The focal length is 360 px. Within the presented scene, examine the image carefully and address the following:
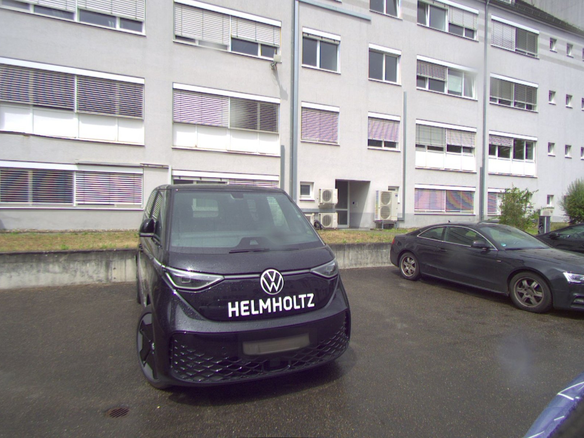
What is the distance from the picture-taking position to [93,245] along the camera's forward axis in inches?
310

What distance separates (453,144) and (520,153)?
5412 millimetres

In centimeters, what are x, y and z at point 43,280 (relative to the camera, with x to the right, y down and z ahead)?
(-480, 113, 683)

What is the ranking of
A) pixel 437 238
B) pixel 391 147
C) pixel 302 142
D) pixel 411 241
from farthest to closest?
pixel 391 147, pixel 302 142, pixel 411 241, pixel 437 238

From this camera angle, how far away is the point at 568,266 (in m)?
5.74

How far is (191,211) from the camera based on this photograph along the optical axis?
4846 mm

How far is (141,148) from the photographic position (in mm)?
12558

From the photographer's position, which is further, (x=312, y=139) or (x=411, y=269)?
(x=312, y=139)

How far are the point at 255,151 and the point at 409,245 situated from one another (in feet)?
26.2

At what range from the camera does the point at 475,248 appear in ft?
23.1

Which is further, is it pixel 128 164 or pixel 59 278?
pixel 128 164

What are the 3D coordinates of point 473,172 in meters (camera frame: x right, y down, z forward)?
(9.63, -2.41, 19.61)

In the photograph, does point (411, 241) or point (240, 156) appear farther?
point (240, 156)

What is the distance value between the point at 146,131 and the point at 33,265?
276 inches

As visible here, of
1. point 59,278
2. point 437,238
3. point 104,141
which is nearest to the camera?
point 59,278

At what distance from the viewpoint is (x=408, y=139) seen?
695 inches

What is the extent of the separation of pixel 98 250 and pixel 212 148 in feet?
24.2

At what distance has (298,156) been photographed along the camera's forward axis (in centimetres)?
1518

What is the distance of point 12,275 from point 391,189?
14100 millimetres

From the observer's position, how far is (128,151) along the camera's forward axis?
40.6ft

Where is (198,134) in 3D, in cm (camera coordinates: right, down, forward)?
(-354, -308, 1354)

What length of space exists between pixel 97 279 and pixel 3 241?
320cm

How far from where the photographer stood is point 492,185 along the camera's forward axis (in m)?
20.2
